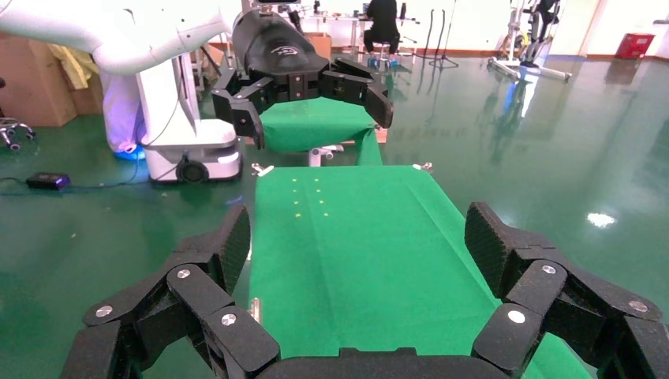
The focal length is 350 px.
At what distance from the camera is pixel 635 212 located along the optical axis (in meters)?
1.820

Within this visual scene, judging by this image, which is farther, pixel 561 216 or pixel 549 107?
pixel 549 107

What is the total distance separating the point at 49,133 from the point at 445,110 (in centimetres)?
296.8

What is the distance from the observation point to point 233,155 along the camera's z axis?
1.840m

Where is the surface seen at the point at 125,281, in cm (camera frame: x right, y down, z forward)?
(-79.0, 32.9, 127.4)

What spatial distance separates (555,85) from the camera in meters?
3.615

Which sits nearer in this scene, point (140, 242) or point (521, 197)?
point (140, 242)

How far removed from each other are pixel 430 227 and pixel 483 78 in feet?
11.553

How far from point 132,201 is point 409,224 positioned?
1.434 m

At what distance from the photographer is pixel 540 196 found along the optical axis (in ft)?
6.341

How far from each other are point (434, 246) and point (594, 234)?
135.1 cm

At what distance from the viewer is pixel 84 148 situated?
2.121 metres

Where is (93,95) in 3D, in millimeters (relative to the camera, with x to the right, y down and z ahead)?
(-1769, -714, 2478)

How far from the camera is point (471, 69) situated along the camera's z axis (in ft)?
13.347

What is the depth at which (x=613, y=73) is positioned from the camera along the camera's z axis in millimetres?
4072

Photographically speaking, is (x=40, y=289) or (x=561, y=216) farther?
(x=561, y=216)

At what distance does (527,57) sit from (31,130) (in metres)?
4.803

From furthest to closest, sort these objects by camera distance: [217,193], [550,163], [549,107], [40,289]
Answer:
[549,107] > [550,163] > [217,193] > [40,289]

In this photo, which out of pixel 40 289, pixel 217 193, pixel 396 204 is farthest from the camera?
pixel 217 193

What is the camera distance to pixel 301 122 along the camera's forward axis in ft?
4.512

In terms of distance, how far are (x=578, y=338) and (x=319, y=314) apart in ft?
1.891

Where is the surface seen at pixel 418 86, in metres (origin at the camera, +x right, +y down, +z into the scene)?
(0.835, -1.092, 3.510)

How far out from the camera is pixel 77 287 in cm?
124.1
